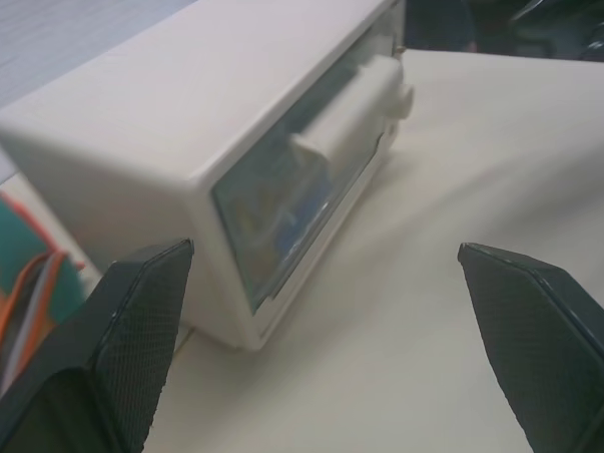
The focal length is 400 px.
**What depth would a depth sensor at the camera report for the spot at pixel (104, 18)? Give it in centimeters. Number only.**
55.9

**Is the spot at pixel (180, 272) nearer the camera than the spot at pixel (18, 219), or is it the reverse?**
spot at pixel (180, 272)

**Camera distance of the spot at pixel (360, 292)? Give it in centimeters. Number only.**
33.9

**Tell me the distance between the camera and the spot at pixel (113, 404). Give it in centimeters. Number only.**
6.0

